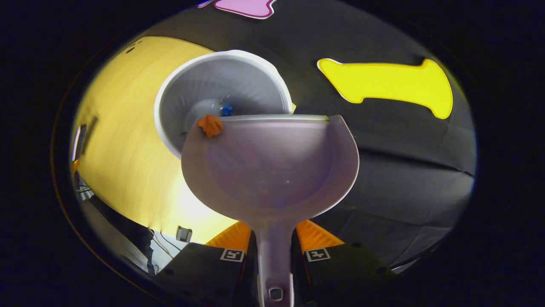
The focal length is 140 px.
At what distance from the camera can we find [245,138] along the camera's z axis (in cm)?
18.1

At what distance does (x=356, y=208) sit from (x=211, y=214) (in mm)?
610

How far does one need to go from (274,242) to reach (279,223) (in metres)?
0.024

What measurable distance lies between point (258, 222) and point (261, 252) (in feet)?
0.117

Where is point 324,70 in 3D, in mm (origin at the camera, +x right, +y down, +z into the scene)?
(108, -208, 218)

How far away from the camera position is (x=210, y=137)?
7.07 inches

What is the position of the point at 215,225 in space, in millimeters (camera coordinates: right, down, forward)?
(-207, 277, 398)

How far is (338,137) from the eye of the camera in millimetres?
171

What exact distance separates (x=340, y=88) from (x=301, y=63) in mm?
110

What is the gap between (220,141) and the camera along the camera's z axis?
180mm

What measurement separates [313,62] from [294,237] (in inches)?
12.93

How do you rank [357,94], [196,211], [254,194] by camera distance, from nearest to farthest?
1. [254,194]
2. [357,94]
3. [196,211]

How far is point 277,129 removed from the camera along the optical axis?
0.590 feet

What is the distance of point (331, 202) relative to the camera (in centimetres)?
12.4

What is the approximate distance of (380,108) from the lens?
223mm

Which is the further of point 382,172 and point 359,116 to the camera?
point 382,172

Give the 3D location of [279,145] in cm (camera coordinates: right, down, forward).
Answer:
(0.8, -1.8, 18.0)

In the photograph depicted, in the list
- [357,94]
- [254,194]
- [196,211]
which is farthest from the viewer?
[196,211]

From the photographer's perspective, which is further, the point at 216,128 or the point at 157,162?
the point at 157,162

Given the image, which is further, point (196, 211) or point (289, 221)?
point (196, 211)

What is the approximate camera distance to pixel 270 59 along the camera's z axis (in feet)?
0.848

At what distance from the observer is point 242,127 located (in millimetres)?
181

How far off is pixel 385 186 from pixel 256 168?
57.0 centimetres
